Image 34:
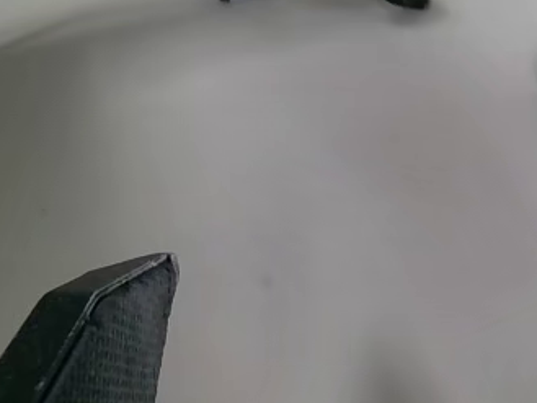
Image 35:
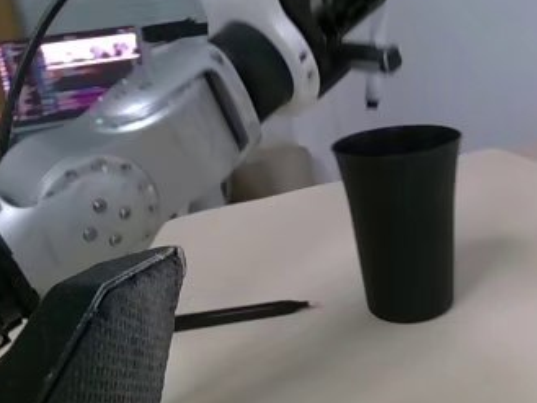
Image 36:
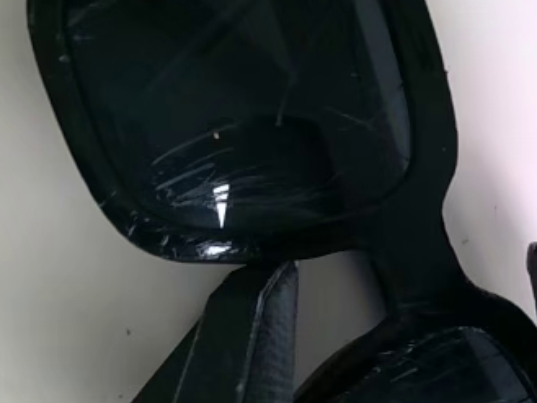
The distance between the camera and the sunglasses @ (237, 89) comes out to 0.093 meters.
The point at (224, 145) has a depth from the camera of 0.093 meters.
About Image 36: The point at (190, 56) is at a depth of 0.092 meters.
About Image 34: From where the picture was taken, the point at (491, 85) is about 0.297 meters away.
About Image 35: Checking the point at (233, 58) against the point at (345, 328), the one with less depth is the point at (233, 58).
